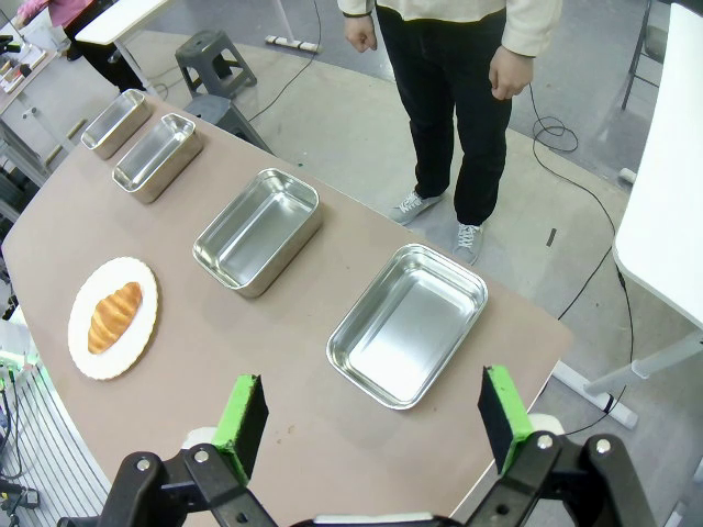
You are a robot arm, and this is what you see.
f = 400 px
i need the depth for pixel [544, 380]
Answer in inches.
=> ~17.3 inches
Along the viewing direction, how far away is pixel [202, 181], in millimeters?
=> ~691 millimeters
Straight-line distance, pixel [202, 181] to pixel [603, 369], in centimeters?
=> ~139.4 centimeters
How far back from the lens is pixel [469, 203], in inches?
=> ~53.9 inches
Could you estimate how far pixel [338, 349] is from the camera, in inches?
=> ~18.7 inches
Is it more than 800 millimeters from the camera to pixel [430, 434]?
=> no
